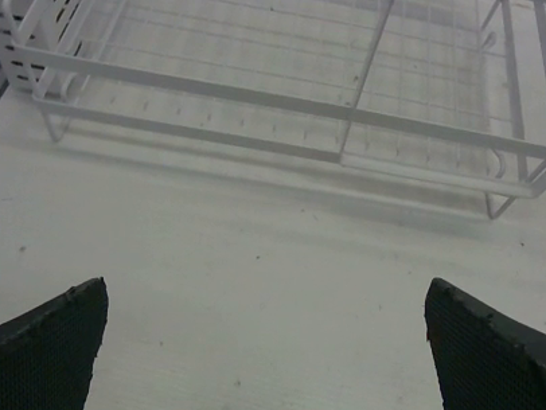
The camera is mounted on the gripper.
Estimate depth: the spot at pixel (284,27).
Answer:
55.7 cm
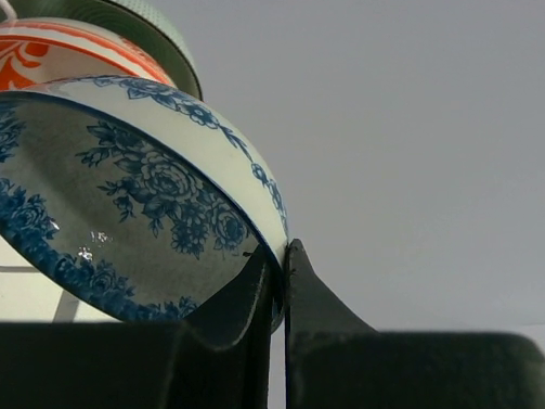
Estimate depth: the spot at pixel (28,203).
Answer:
16.8 cm
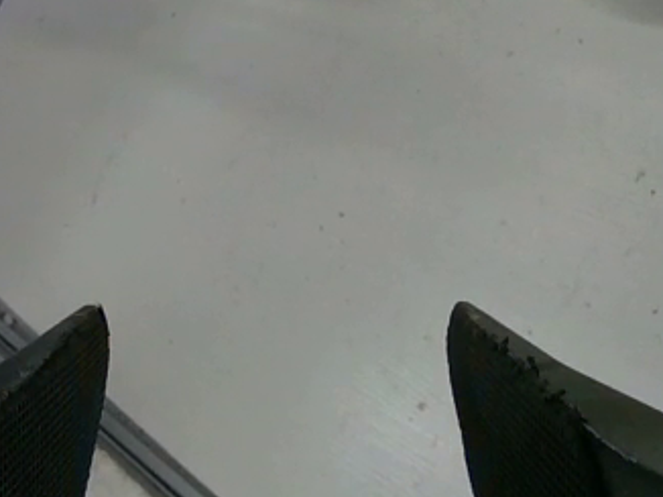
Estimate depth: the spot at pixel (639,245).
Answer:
38.7 cm
